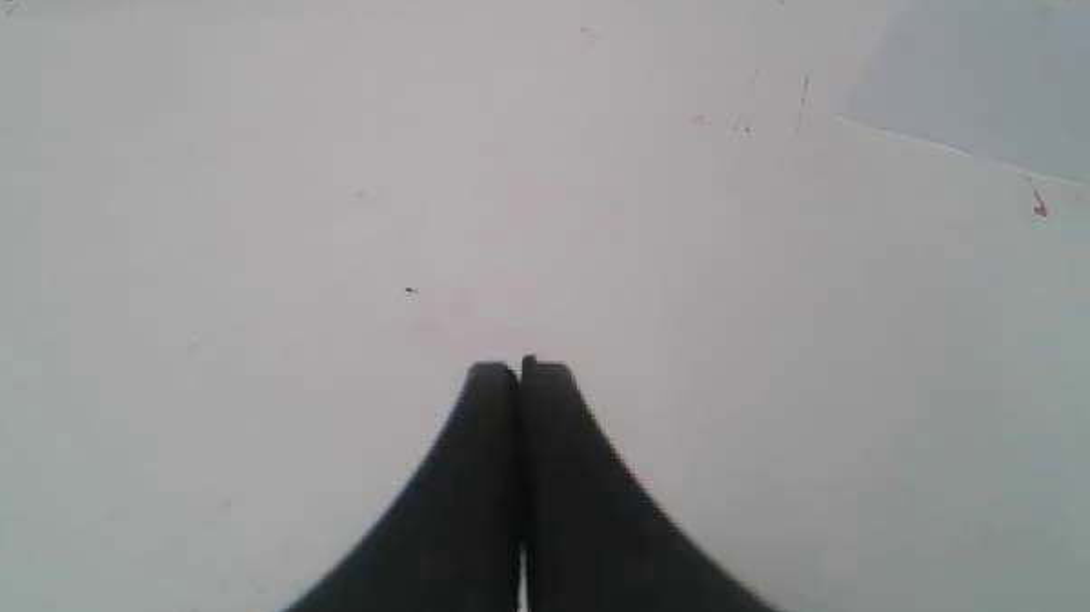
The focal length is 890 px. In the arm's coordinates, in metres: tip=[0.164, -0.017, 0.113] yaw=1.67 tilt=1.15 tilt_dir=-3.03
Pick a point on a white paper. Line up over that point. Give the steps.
White paper: pixel (990, 75)
Going straight down, the gripper lands: below the image
Error right in the image ~ 0.183 m
Error up in the image ~ 0.219 m
Image right, in the arm's axes = (cos(yaw), sin(yaw)) = (cos(1.67), sin(1.67)) = (-0.099, 0.995)
Image up, in the arm's axes = (-sin(yaw), cos(yaw)) = (-0.995, -0.099)
Move = error right * image right + error up * image up = 0.183 * (-0.099, 0.995) + 0.219 * (-0.995, -0.099) = (-0.236, 0.160) m
Goal = tip + move = (0.164, -0.017) + (-0.236, 0.160) = (-0.072, 0.143) m
Length of the move = sqrt((-0.236)**2 + 0.160**2) = 0.285 m
Lined up before moving (within 0.02 m)? 0.285 >= 0.02, so no
